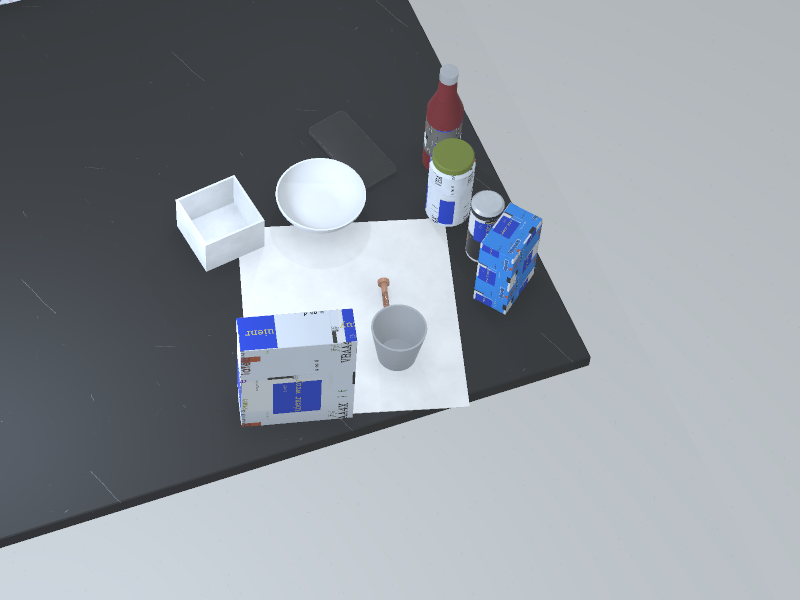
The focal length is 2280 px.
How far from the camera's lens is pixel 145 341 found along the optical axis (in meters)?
3.585

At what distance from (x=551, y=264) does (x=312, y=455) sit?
66.0cm

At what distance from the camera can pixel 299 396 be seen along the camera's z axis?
3.451 meters

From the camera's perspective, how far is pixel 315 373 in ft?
11.164

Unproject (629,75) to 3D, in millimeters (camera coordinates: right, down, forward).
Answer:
(494, -483, 4904)

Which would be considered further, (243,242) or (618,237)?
(618,237)

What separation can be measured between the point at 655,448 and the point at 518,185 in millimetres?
670

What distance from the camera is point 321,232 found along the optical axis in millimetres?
3678

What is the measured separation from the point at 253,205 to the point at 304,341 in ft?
1.279

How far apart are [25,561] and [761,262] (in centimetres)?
159.7

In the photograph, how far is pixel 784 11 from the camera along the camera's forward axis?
197.99 inches

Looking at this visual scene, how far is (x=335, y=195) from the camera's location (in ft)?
12.323

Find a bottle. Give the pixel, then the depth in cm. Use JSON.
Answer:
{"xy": [443, 112], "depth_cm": 367.3}

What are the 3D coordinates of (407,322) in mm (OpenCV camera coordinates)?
(12, 35, 3573)

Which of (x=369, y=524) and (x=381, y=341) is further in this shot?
(x=369, y=524)

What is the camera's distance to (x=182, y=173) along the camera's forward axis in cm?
377.3

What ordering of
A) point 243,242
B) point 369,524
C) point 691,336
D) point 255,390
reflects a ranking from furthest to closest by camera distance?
point 691,336, point 369,524, point 243,242, point 255,390

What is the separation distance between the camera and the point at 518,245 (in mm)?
3536

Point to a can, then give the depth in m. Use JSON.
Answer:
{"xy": [482, 219], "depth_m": 3.600}
